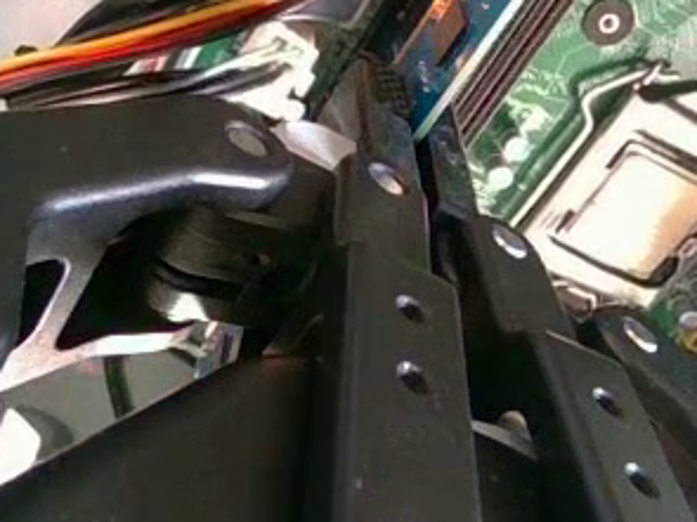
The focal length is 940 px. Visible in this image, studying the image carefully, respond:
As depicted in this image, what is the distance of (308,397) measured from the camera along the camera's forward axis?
0.294ft

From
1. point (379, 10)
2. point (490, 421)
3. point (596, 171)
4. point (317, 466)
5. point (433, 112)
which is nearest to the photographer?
point (317, 466)

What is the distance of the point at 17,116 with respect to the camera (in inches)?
3.90

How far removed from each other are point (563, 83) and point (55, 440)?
0.19m

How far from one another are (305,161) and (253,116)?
0.01 m

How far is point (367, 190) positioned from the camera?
0.409 ft

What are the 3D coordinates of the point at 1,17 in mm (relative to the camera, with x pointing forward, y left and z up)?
(227, 87, 61)

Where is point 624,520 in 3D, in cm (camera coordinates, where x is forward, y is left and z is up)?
(8.3, -2.4, -2.2)

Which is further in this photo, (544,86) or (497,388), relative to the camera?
(544,86)

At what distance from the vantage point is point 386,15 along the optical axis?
20.9cm

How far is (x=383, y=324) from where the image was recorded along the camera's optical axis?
95mm

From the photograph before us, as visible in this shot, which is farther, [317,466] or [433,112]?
[433,112]

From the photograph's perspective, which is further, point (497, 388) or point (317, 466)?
point (497, 388)

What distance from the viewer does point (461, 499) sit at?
0.08 m

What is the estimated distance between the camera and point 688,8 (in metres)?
0.22

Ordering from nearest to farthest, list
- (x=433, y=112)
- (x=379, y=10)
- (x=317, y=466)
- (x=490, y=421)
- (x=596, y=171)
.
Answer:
1. (x=317, y=466)
2. (x=490, y=421)
3. (x=433, y=112)
4. (x=379, y=10)
5. (x=596, y=171)

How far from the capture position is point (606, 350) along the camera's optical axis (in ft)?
0.41

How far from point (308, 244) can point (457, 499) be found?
0.159 ft

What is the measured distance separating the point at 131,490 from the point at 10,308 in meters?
0.02

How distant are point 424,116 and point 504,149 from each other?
83mm

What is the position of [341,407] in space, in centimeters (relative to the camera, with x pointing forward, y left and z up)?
(8.2, 0.1, -1.3)

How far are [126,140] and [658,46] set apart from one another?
0.519 feet

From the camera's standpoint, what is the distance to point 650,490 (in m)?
0.09
